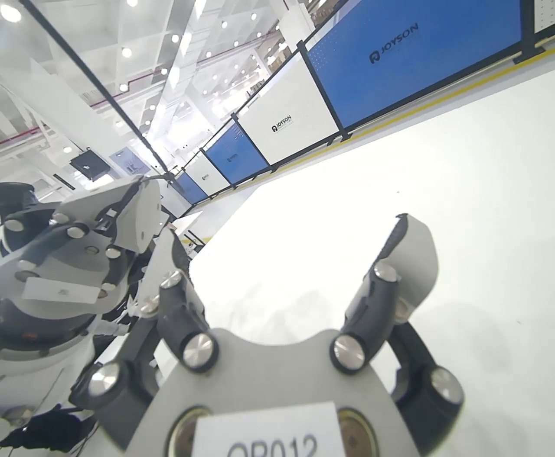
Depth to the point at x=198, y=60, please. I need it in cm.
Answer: 592.0 centimeters.
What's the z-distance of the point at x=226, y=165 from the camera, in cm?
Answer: 358.2 centimeters.
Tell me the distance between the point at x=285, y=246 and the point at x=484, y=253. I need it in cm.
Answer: 25.3 centimeters.
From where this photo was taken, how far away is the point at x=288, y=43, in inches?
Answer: 256.2 inches.
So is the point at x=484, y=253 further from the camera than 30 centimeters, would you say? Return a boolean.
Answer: False
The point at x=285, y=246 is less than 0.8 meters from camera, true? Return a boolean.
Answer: True
